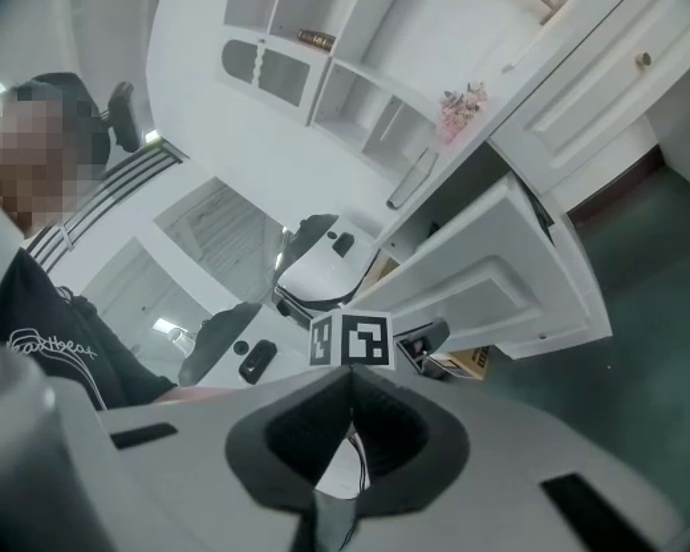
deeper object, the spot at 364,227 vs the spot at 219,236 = the spot at 219,236
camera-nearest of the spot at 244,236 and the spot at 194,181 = the spot at 194,181
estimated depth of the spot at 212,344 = 0.62 metres
